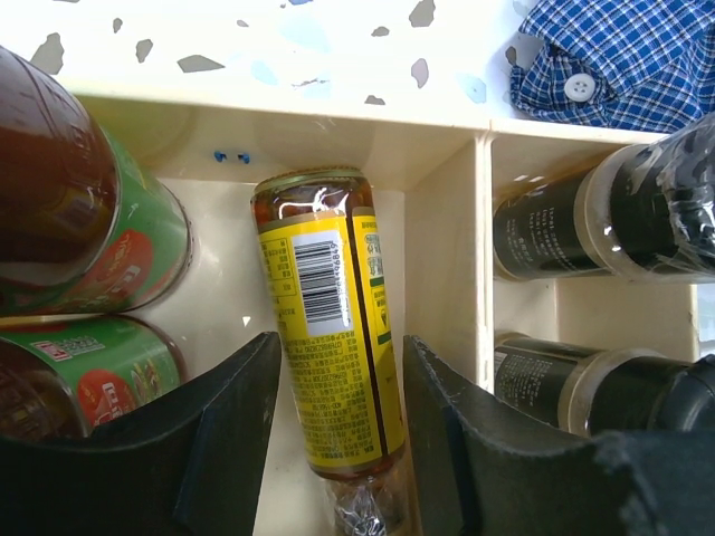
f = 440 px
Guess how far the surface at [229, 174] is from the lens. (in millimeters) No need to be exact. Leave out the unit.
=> 169
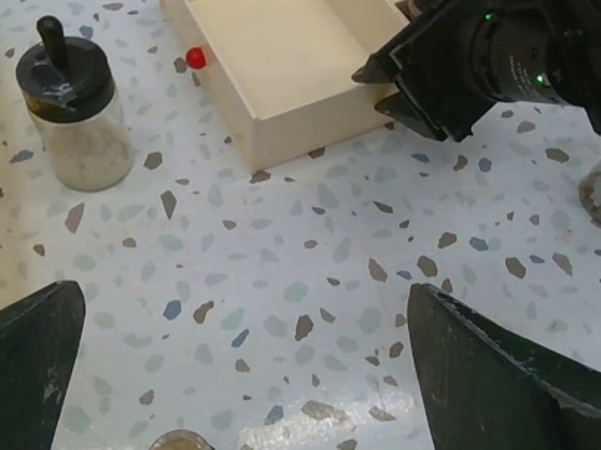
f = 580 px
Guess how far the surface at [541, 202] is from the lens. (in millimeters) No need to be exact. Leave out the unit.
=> 497
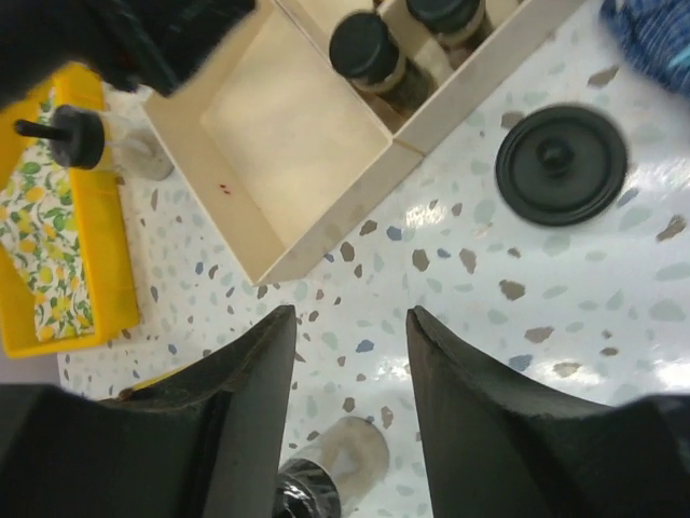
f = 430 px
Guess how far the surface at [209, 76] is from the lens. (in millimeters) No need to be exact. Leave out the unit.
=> 435
